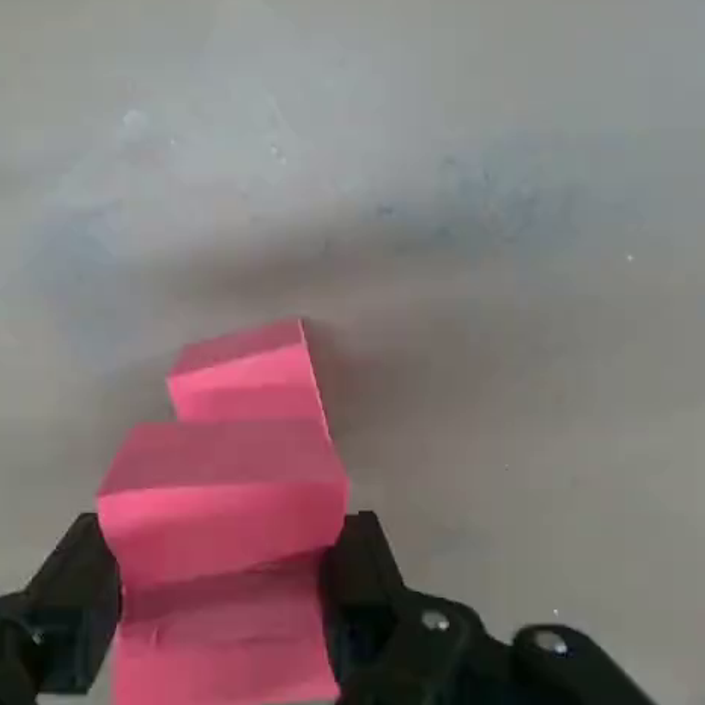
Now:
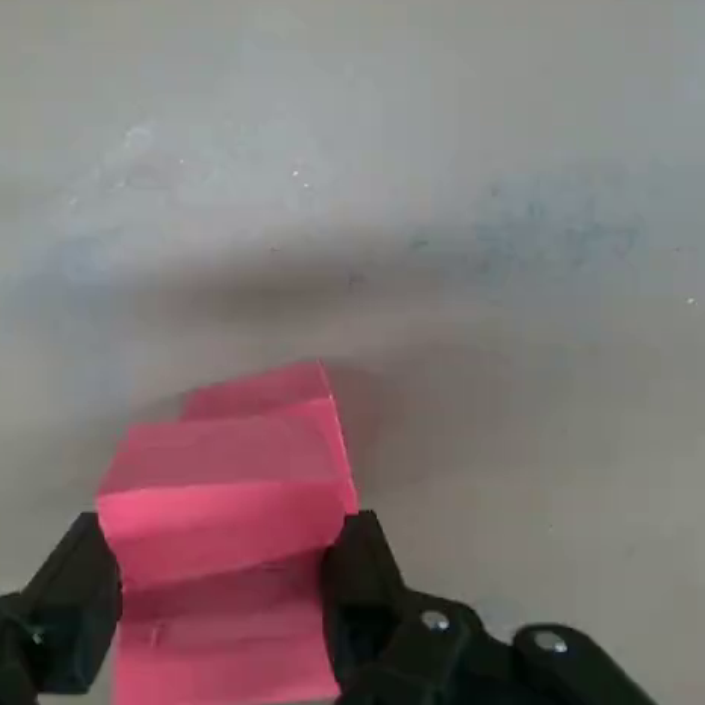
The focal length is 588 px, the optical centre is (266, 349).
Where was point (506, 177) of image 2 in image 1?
[461, 152]
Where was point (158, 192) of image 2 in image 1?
[151, 174]
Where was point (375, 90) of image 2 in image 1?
[342, 76]
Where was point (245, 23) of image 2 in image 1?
[224, 19]
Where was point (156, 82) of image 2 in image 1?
[146, 75]
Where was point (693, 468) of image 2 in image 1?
[637, 410]
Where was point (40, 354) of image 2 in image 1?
[51, 321]
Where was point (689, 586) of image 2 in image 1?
[635, 516]
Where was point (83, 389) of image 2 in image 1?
[91, 351]
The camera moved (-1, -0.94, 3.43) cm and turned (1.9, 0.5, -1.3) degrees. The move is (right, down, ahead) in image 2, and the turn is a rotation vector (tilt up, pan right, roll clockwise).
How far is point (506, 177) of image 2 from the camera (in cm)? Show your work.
In image 1: (461, 152)
Lens distortion: small
Corrected for the turn = (461, 152) rotated by (-1.9, -0.5, 1.3) degrees = (457, 178)
Shift in x = 457 - 506 = -49 px
Pixels from centre = 457 - 266 = 191 px
Depth = (focal length * move right - pixels from centre * move ahead) / shift = (588 * (-1) - 191 * 3.43) / (-49) = (-588 - 655.13) / (-49) = -1243.13 / (-49) = 25.4 cm
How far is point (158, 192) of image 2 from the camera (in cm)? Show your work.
In image 1: (151, 174)
Lens distortion: small
Corrected for the turn = (151, 174) rotated by (-1.9, -0.5, 1.3) degrees = (151, 192)
Shift in x = 151 - 158 = -7 px, too small to triangulate
Estimated depth: about 25.4 cm
